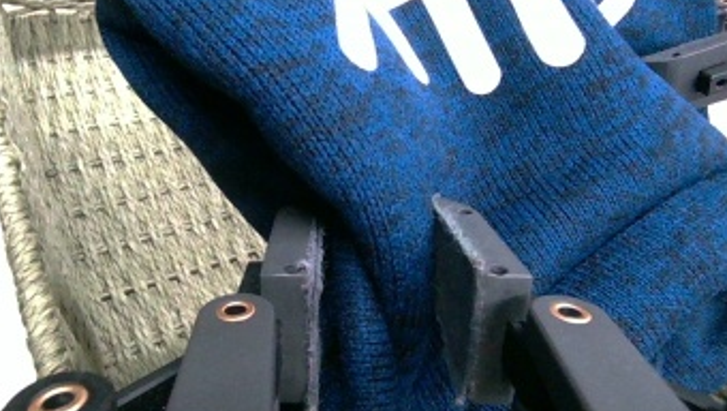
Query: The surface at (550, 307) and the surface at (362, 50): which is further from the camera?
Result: In this photo, of the surface at (550, 307) and the surface at (362, 50), the more distant one is the surface at (362, 50).
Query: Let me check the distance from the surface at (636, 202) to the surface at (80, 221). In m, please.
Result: Measured point to point, the surface at (636, 202) and the surface at (80, 221) are 0.235 m apart.
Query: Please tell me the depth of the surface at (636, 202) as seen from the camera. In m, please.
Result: Relative to the camera, the surface at (636, 202) sits at a depth of 0.122 m.
